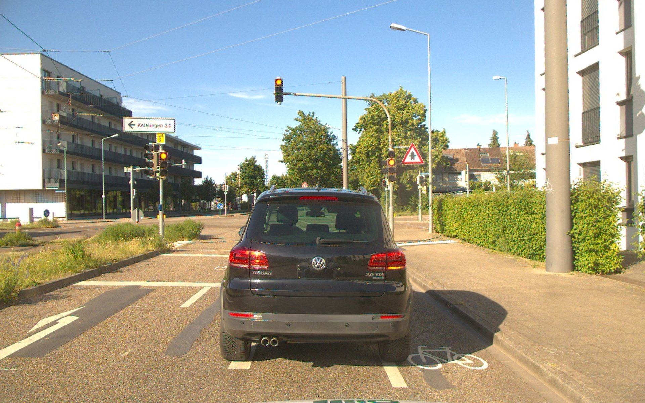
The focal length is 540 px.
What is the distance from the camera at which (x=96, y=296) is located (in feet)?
28.7

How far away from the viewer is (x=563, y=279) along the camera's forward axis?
9.72 meters

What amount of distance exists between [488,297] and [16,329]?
641 cm

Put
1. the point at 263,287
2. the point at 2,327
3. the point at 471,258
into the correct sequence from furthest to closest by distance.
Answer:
the point at 471,258
the point at 2,327
the point at 263,287

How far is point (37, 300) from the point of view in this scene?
27.1 ft

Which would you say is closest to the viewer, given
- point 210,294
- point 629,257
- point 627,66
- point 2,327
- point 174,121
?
point 2,327

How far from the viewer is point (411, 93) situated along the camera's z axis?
52.3 meters

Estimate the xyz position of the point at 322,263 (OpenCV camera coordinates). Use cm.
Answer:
(-5, 52, 457)

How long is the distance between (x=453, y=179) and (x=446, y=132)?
68.7 ft

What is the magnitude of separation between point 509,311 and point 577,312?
83 centimetres

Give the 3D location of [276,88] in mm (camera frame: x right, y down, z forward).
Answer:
(-1805, -3712, 19320)

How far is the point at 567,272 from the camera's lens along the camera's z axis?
10.6m

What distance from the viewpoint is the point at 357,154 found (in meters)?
49.8

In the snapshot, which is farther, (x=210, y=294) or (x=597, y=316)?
(x=210, y=294)

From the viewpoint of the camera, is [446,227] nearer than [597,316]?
No

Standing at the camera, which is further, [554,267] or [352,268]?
[554,267]

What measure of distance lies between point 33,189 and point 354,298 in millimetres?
59206

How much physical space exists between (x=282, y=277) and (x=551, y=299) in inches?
193

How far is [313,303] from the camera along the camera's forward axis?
4.58 meters

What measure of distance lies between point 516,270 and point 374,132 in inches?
1542

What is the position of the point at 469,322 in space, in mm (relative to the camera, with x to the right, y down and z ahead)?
(1866, 1561, 7129)

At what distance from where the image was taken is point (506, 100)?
104 feet

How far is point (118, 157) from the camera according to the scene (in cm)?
7061
